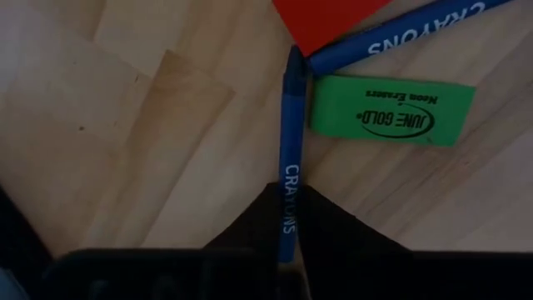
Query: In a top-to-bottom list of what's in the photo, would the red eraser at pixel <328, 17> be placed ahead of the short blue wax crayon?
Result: yes
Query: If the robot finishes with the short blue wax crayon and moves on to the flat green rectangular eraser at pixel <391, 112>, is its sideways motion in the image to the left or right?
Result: right
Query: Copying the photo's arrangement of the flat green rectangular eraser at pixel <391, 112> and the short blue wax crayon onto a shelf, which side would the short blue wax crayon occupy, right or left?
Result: left
